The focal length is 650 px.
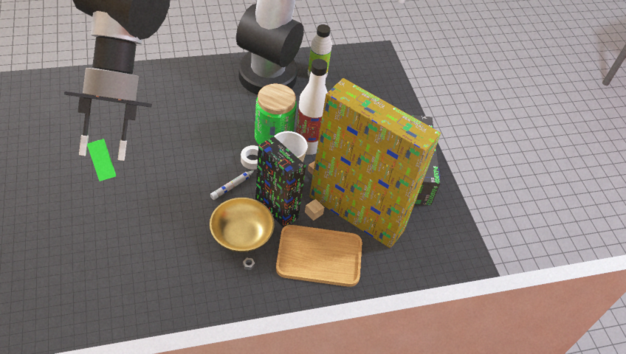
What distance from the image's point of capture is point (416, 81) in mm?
2635

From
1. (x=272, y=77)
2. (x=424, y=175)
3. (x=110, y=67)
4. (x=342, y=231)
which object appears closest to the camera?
(x=110, y=67)

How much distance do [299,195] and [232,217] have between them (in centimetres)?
14.5

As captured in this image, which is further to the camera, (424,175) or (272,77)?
(272,77)

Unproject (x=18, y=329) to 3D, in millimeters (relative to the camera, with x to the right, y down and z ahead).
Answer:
(-495, 256, 1093)

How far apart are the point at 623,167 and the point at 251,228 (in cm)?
175.9

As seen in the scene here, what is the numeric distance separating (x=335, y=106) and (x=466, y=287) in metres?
0.42

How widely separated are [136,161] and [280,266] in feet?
1.25

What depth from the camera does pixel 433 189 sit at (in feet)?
4.27

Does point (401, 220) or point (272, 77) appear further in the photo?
point (272, 77)

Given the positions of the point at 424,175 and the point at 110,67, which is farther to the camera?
the point at 424,175

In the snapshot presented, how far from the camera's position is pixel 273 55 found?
1396mm

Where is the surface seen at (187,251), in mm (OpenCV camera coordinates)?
(-236, 140, 1218)

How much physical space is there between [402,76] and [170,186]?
63.3 centimetres

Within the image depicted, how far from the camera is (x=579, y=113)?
2.61 metres

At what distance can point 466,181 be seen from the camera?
2332mm

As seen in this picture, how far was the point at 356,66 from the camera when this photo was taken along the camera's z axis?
5.209 feet

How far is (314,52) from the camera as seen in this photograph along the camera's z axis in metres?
1.48

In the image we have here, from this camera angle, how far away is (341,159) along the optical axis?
1.19 m

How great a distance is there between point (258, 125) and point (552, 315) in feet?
2.27

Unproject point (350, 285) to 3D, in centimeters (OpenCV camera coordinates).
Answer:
(6.9, 20.0, 120.2)

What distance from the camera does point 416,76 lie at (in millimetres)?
2654

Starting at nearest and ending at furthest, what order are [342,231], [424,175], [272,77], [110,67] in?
[110,67], [424,175], [342,231], [272,77]
